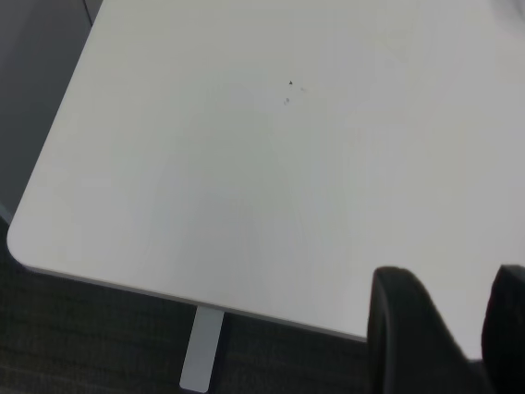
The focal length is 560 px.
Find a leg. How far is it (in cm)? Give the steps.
Position in the image: (199, 359)
Edge pixels: (188, 346), (214, 352)
Apparent size = sqrt((214 - 188)**2 + (352 - 346)**2) = 27 px
Actual size ~ 6.5 cm
Depth = focal length * actual size / apparent size = 560 * 6.5 / 27 = 134.8 cm
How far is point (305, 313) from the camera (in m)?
0.47
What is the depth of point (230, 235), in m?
0.50
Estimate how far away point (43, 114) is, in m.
1.04
